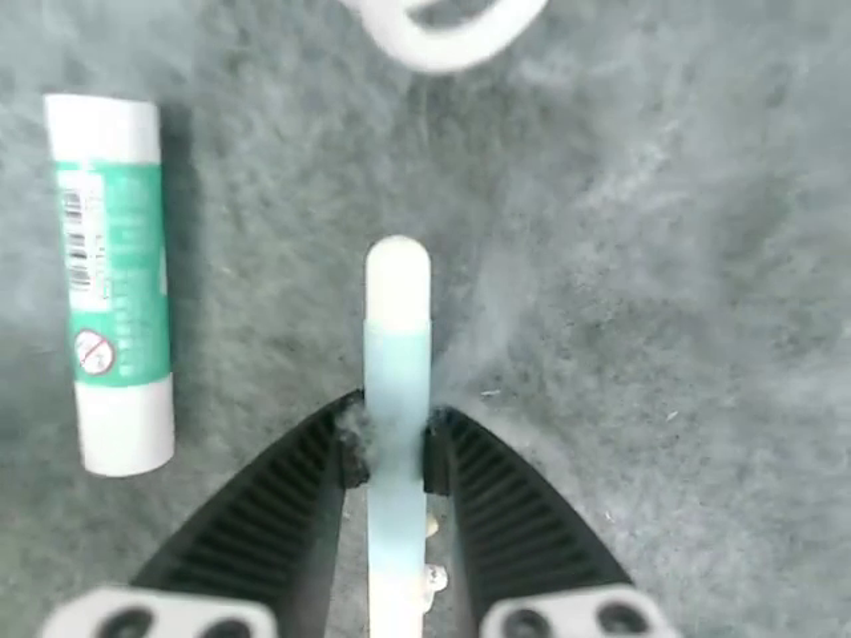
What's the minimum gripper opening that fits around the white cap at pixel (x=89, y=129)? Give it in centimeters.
1.2cm.

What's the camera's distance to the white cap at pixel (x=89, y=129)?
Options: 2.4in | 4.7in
4.7in

